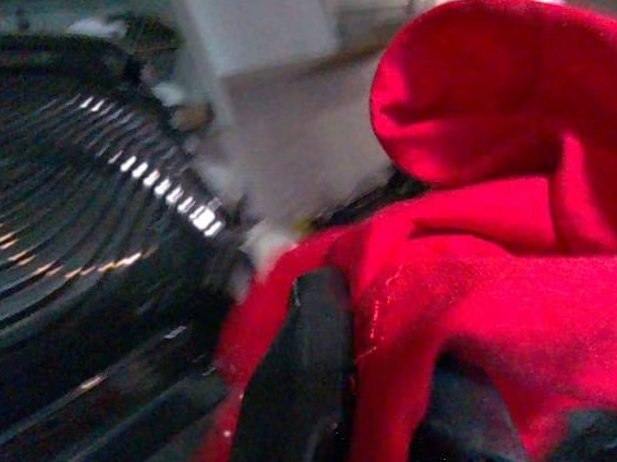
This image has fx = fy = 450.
Operator: How far away does the spot at pixel (169, 177) sit from the point where this was shot in centimetres?
Robot: 44.8
Operator: How far away does the spot at pixel (311, 353) sit from the point where this was shot in centimetres?
Robot: 6.1
Operator: How far away does the spot at pixel (445, 281) sit from the point where this was shot in centimetres?
Robot: 6.6
